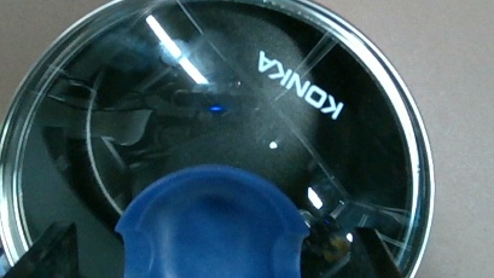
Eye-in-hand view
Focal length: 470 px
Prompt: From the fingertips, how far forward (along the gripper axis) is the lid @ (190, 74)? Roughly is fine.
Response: Looks like 0.07 m.

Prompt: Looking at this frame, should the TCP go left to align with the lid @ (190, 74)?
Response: yes

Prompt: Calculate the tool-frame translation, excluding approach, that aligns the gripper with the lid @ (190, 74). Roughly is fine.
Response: The gripper should go 0.02 m to the left and 0.06 m up.

